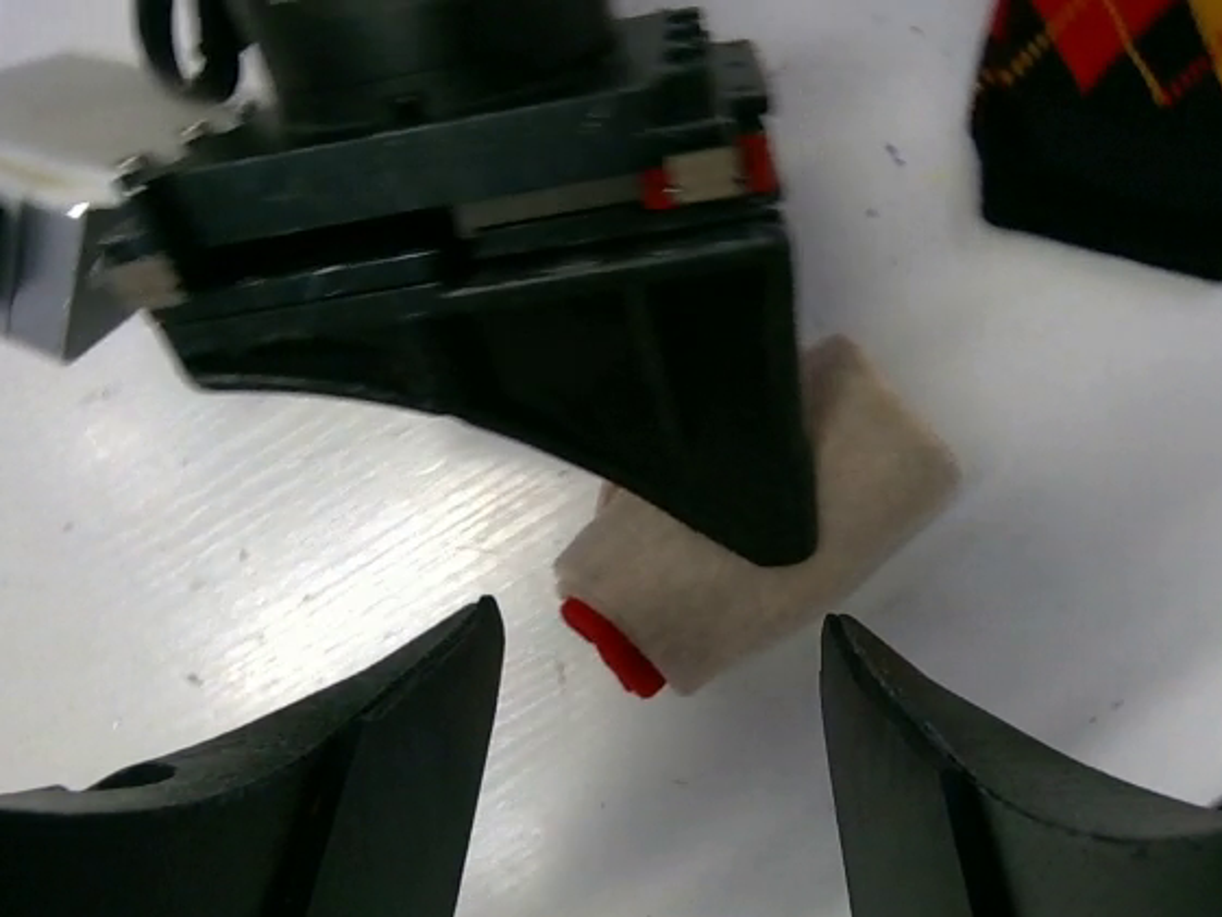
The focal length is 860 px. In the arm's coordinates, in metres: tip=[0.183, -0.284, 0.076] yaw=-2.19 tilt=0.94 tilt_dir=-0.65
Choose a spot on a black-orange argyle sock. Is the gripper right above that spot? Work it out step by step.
Black-orange argyle sock: pixel (1140, 125)
Going straight down, the gripper lands at: (662, 621)
Error right in the picture: about 0.113 m
Error up in the picture: about 0.120 m
Picture right, in the arm's axes = (cos(yaw), sin(yaw)) = (cos(-2.19), sin(-2.19)) = (-0.580, -0.814)
Picture up, in the arm's axes = (-sin(yaw), cos(yaw)) = (0.814, -0.580)
Move = error right * picture right + error up * picture up = 0.113 * (-0.580, -0.814) + 0.120 * (0.814, -0.580) = (0.032, -0.162) m
Goal = tip + move = (0.183, -0.284) + (0.032, -0.162) = (0.215, -0.446) m
Length of the move = sqrt(0.032^2 + (-0.162)^2) = 0.165 m
Lined up (within 0.02 m)? 0.165 >= 0.02, so no
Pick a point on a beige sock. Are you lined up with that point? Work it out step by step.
Beige sock: pixel (641, 578)
Going straight down, the gripper lands at: (662, 621)
Error right in the picture: about -0.005 m
Error up in the picture: about 0.009 m
Picture right, in the arm's axes = (cos(yaw), sin(yaw)) = (cos(-2.19), sin(-2.19)) = (-0.580, -0.814)
Picture up, in the arm's axes = (-sin(yaw), cos(yaw)) = (0.814, -0.580)
Move = error right * picture right + error up * picture up = -0.005 * (-0.580, -0.814) + 0.009 * (0.814, -0.580) = (0.010, -0.001) m
Goal = tip + move = (0.183, -0.284) + (0.010, -0.001) = (0.193, -0.285) m
Length of the move = sqrt(0.010^2 + (-0.001)^2) = 0.010 m
Lined up (within 0.02 m)? 0.010 < 0.02, so yes
